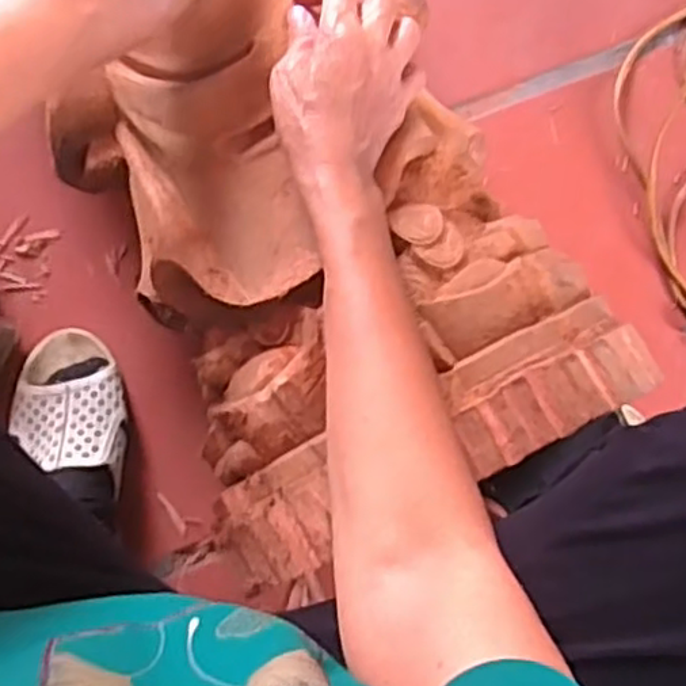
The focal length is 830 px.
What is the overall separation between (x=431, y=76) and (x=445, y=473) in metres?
0.428

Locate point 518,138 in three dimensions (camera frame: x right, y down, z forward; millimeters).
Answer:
(152, -175, 698)

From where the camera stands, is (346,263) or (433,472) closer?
(433,472)

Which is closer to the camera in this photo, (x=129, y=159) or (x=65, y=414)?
(x=129, y=159)

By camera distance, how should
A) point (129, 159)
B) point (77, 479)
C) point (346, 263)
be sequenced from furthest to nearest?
point (77, 479)
point (129, 159)
point (346, 263)

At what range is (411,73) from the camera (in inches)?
20.36

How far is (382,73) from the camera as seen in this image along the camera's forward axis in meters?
0.491

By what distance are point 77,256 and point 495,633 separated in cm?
52.2

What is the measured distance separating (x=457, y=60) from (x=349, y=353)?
1.229ft

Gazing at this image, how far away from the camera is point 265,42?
51.7 cm

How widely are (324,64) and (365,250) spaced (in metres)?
0.113

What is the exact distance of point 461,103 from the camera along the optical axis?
697 mm

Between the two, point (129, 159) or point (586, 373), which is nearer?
point (586, 373)

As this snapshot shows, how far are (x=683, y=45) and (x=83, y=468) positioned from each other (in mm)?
595

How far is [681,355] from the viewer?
2.195 ft

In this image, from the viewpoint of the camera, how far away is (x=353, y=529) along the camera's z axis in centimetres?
39.1

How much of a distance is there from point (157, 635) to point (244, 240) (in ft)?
0.751

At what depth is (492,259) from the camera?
0.507 m

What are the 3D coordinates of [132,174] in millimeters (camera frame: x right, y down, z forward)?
(-135, -111, 569)

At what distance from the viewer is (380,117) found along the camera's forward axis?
0.490 metres

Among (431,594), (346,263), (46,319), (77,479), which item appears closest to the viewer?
(431,594)

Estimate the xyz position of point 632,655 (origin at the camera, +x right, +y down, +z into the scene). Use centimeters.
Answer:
(11.0, 11.8, 30.2)

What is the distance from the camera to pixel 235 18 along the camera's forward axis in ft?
1.745
